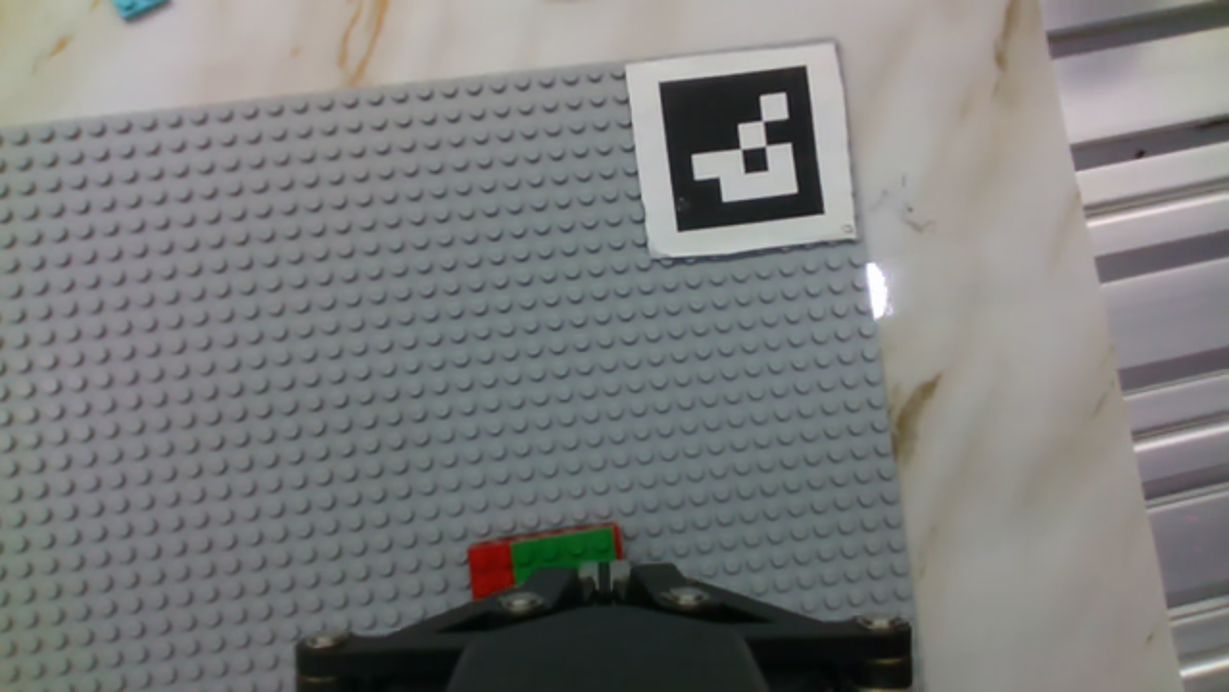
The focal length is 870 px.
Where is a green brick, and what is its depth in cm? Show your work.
Position in the image: (548, 546)
Endpoints: (512, 564), (613, 539)
Size in pixels = sqrt((613 - 512)**2 + (564 - 539)**2) = 104 px
Actual size ~ 3.2 cm
Depth = focal length * actual size / size in pixels = 870 * 3.2 / 104 = 26.8 cm
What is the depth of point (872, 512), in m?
0.292
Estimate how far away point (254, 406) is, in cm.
27.8
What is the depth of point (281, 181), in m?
0.280
